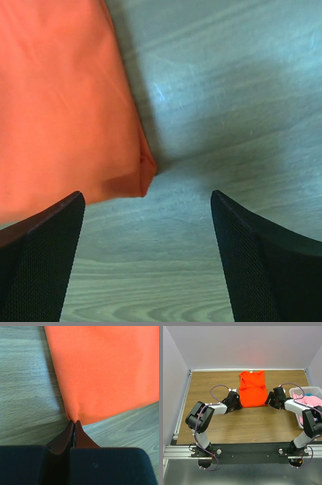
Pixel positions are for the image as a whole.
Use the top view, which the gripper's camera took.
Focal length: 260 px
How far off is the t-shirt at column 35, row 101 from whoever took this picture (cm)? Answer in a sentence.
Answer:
The z-distance from the camera to the t-shirt at column 35, row 101 is 17.8 cm.
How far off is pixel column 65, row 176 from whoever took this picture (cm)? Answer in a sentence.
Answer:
The z-distance from the camera to pixel column 65, row 176 is 18.2 cm.
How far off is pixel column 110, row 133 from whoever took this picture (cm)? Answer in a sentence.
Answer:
The z-distance from the camera to pixel column 110, row 133 is 16.6 cm.
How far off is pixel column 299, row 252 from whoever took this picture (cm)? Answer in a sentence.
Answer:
The z-distance from the camera to pixel column 299, row 252 is 6.3 cm.
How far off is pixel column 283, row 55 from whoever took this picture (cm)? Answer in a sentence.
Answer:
The z-distance from the camera to pixel column 283, row 55 is 13.8 cm.
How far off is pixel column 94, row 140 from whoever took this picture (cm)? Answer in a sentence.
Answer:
The z-distance from the camera to pixel column 94, row 140 is 16.9 cm.
